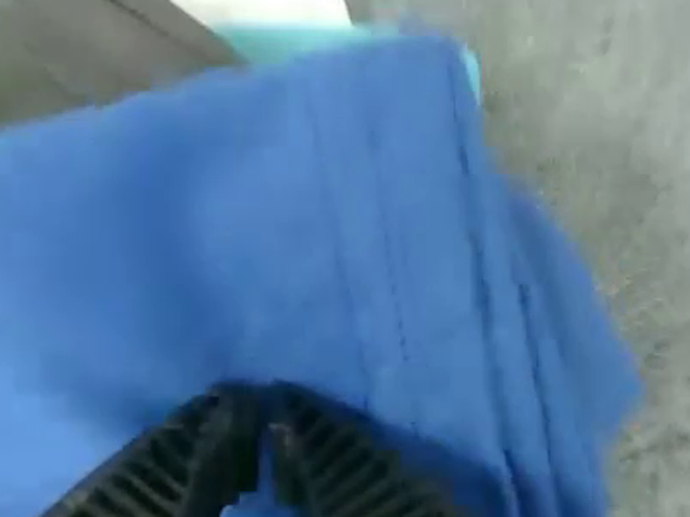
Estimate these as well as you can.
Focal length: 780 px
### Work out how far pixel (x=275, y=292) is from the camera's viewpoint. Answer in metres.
0.147 metres.

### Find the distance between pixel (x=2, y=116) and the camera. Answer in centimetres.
16.4 centimetres.

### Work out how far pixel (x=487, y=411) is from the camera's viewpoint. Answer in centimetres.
14.2 centimetres.

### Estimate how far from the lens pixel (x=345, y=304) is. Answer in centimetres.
14.6 centimetres.

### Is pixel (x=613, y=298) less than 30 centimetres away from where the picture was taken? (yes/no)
Yes.

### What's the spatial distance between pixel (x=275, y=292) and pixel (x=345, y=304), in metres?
0.014 metres.

